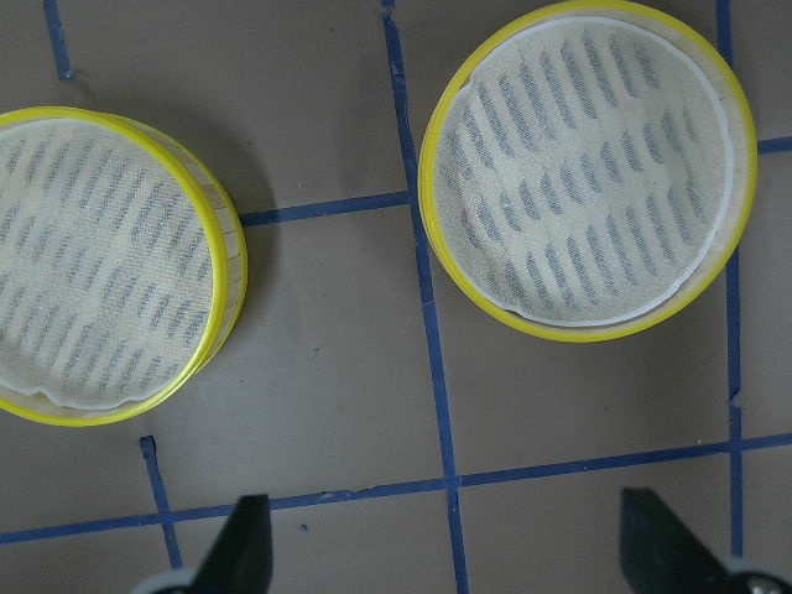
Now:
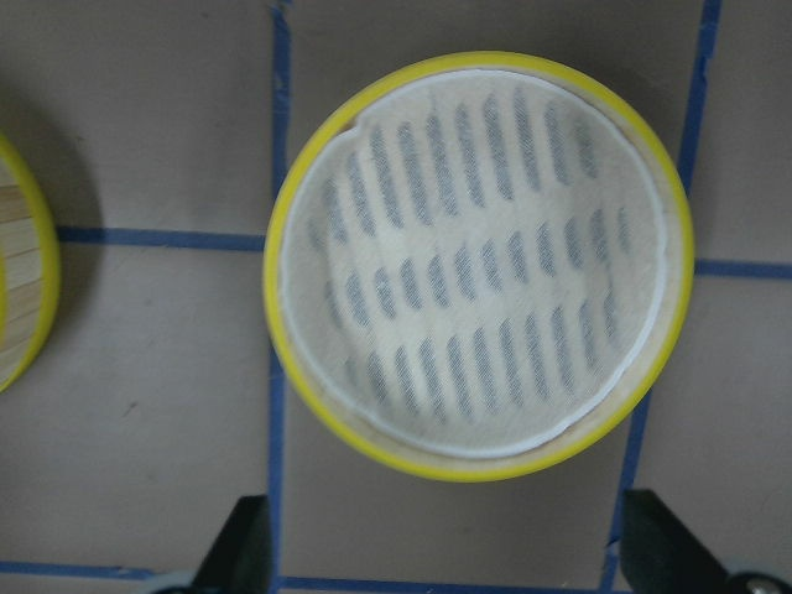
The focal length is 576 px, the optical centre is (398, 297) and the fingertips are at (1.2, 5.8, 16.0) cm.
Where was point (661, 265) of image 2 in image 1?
[727, 143]
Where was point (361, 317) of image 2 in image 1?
[494, 234]
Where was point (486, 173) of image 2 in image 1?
[572, 101]
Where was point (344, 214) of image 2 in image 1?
[467, 155]
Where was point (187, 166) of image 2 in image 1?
[334, 148]
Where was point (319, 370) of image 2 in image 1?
[472, 281]
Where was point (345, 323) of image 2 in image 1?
[482, 241]
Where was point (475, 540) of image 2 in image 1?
[615, 414]
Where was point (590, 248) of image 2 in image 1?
[666, 143]
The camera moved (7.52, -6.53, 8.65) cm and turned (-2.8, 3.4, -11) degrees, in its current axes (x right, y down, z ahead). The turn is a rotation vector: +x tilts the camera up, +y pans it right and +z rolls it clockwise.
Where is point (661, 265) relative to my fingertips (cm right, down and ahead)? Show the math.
In image 1: (727, 143)
Lens distortion: small
With the camera's turn undone = (727, 143) rotated by (2.8, -3.4, 11) degrees = (712, 180)
Shift in y = 180 - 265 = -85 px
Pixels from centre = 180 - 297 = -117 px
Depth = (focal length * move down - pixels from centre * move ahead) / shift = (576 * (-6.53) - (-117) * 8.65) / (-85) = (-3761.28 - (-1012.05)) / (-85) = -2749.23 / (-85) = 32.3 cm
Right of the camera = (x - centre x) * depth / focal length = (661 - 398) * 32.3 / 576 = 14.7 cm
Down from the camera = (y - centre y) * depth / focal length = (265 - 297) * 32.3 / 576 = -1.8 cm
Offset = (right, down, depth) - fingertips = (14.7, -1.8, 32.3) - (1.2, 5.8, 16.0) = (13.5, -7.6, 16.3) cm
Between the fingers? no
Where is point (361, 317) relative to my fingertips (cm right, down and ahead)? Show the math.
In image 1: (494, 234)
Lens distortion: small
With the camera's turn undone = (494, 234) rotated by (2.8, -3.4, 11) degrees = (473, 222)
Shift in x = 473 - 361 = 112 px
Pixels from centre = 473 - 398 = 75 px
Depth = (focal length * move right - pixels from centre * move ahead) / shift = (576 * 7.52 - 75 * 8.65) / 112 = (4331.52 - 648.75) / 112 = 3682.77 / 112 = 32.9 cm
Right of the camera = (x - centre x) * depth / focal length = (361 - 398) * 32.9 / 576 = -2.1 cm
Down from the camera = (y - centre y) * depth / focal length = (317 - 297) * 32.9 / 576 = 1.1 cm
Offset = (right, down, depth) - fingertips = (-2.1, 1.1, 32.9) - (1.2, 5.8, 16.0) = (-3.3, -4.7, 16.9) cm
Between the fingers? no
